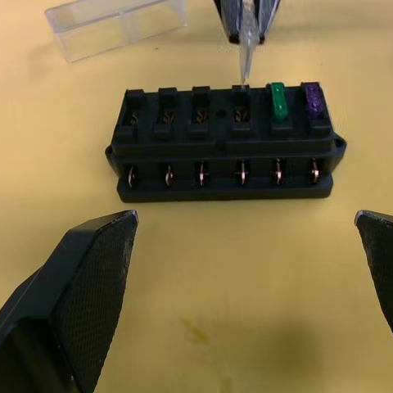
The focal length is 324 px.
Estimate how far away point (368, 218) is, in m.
0.094
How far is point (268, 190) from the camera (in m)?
0.135
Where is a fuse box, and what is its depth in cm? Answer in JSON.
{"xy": [225, 146], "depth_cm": 12.8}
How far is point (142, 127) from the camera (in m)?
0.135
